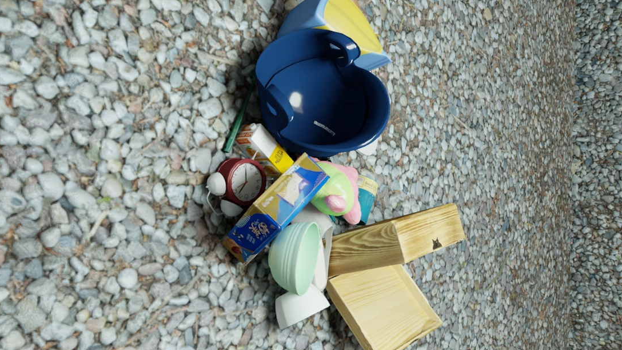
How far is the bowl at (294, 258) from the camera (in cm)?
105.3
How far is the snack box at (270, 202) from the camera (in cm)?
98.5
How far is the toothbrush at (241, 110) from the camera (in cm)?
104.3
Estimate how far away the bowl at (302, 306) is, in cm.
111.2
